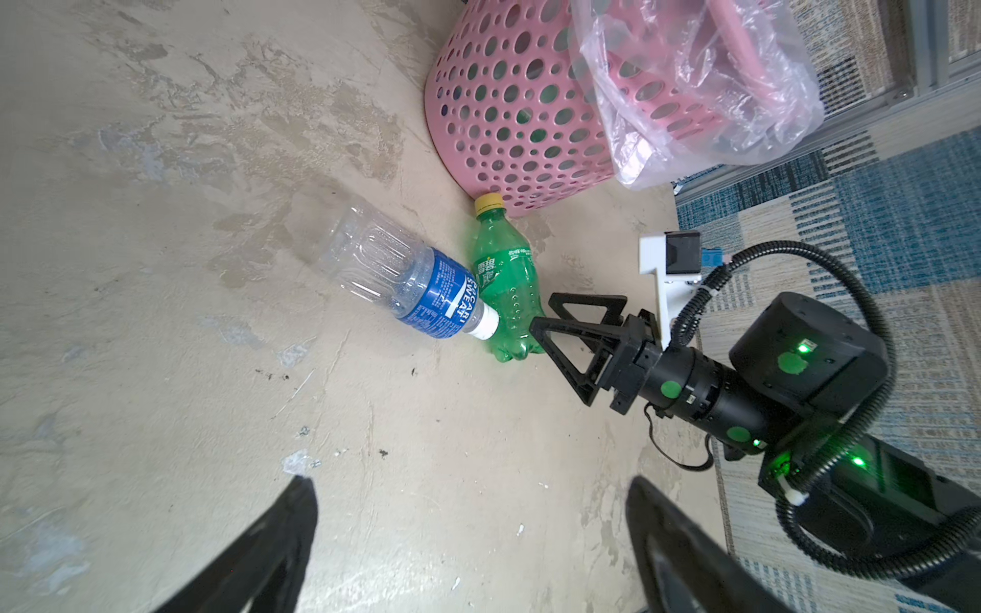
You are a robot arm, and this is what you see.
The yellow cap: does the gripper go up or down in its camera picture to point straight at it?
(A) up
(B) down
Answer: A
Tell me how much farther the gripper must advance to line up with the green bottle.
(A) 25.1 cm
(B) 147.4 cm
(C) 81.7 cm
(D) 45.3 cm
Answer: A
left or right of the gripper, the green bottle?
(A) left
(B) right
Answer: B
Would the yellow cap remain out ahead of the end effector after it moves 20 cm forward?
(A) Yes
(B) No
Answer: A
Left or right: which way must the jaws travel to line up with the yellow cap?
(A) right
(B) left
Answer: A
